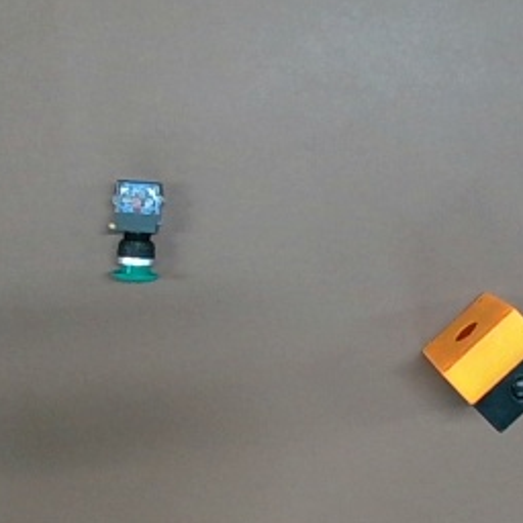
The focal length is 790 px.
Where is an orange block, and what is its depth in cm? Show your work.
Pixel: (491, 338)
Edges: (446, 378), (518, 312)
Span in the image = sqrt((518 - 446)**2 + (378 - 312)**2) = 98 px
True span ~ 7.1 cm
Depth = focal length * true span / span in the image = 790 * 7.1 / 98 = 57.2 cm
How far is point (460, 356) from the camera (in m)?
0.58
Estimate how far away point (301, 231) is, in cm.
64.0
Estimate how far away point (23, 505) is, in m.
0.68
